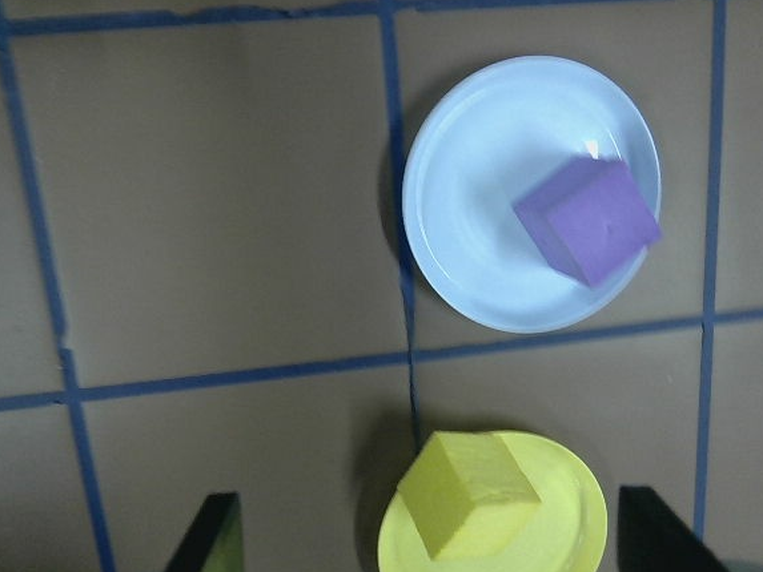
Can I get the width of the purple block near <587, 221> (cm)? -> 7.9 cm
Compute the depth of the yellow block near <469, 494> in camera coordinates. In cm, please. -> 40.0 cm
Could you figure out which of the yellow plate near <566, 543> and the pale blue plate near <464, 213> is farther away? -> the yellow plate
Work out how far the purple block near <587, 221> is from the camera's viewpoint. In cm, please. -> 39.4 cm
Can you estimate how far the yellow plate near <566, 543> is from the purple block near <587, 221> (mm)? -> 280 mm
